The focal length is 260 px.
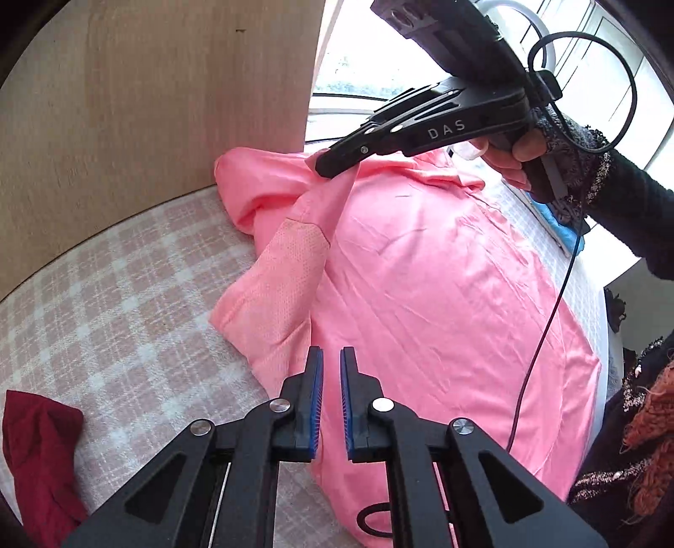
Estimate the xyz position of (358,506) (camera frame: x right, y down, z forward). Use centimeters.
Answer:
(1.5, 14.4, 12.1)

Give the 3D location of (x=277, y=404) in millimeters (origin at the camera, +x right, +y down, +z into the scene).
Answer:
(-19, 39, 76)

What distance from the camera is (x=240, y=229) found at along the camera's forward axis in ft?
0.665

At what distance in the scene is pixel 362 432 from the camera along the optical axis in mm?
70

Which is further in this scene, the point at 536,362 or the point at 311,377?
the point at 536,362

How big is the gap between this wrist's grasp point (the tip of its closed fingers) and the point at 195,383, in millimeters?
97

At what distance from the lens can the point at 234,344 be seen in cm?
14.9

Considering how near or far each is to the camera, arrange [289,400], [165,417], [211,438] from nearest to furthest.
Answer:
[211,438] < [289,400] < [165,417]

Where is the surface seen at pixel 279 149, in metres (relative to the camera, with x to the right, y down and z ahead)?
(-0.065, -0.157, 0.270)

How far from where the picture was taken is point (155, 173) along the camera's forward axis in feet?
0.592

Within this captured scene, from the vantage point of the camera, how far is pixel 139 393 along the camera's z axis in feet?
0.404

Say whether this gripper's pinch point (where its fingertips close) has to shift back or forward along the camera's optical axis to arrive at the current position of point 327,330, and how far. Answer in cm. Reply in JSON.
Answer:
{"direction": "forward", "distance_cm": 5.1}

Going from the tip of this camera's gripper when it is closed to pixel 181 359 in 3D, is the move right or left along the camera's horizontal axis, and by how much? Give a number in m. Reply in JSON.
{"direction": "left", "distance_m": 0.102}

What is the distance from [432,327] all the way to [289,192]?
0.163 meters

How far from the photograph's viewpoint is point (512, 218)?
381mm

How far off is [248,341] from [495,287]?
252mm

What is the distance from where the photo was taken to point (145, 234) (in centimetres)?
17.8

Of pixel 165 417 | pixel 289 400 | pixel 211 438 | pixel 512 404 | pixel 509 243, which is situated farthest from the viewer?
pixel 509 243

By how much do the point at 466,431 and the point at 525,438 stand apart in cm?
20.7

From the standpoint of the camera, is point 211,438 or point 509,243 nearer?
point 211,438

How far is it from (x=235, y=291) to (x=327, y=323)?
69 mm

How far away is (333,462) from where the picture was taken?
13.3cm

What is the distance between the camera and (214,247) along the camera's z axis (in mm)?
192

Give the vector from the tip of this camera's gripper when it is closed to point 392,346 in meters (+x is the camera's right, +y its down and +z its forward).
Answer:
(0.044, 0.013, 0.059)

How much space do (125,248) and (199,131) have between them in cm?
12.5

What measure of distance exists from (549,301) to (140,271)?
1.534ft

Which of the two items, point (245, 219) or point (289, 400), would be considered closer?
point (289, 400)
